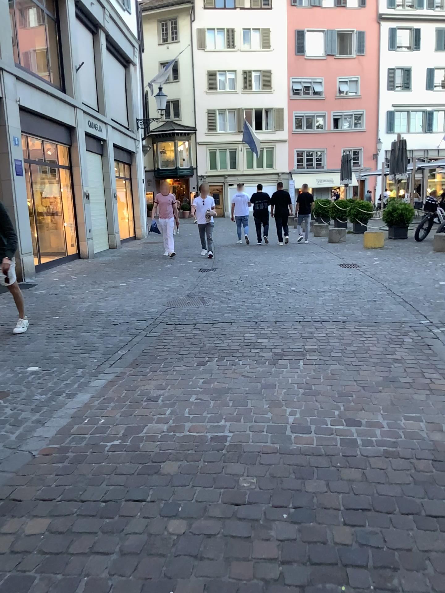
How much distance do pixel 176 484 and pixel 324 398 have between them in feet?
4.18

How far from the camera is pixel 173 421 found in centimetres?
294

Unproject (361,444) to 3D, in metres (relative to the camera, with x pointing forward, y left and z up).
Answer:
(2.54, -0.72, -0.80)

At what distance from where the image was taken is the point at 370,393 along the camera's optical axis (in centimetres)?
322

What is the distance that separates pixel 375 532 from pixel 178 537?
752 millimetres

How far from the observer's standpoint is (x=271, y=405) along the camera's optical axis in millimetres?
3104

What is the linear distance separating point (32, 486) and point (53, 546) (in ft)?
1.70

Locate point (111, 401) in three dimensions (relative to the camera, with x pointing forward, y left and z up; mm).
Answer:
(3348, 751, -754)

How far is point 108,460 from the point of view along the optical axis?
2521mm

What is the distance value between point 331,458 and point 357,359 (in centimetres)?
165

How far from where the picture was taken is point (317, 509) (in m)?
2.02

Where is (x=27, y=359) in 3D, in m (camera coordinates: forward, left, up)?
(4.36, 1.72, -0.61)

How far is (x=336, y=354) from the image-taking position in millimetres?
4082

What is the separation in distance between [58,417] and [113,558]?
4.91 ft

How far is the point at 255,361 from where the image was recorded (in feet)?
13.1

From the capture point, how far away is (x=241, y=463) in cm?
241

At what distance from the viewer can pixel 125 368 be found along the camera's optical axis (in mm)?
4016
